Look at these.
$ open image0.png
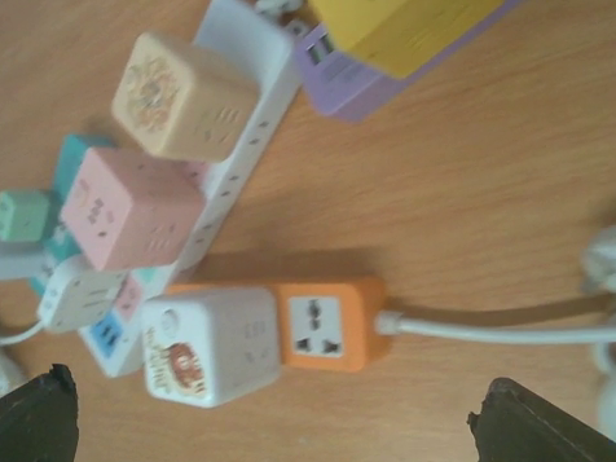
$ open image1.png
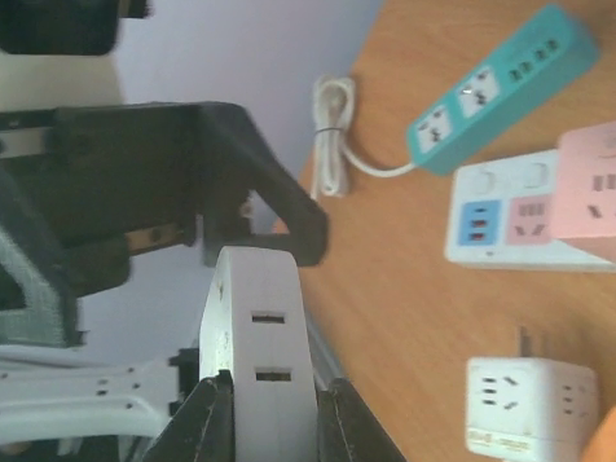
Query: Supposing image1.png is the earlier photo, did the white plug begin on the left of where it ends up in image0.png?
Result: No
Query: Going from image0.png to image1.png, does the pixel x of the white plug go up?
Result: Yes
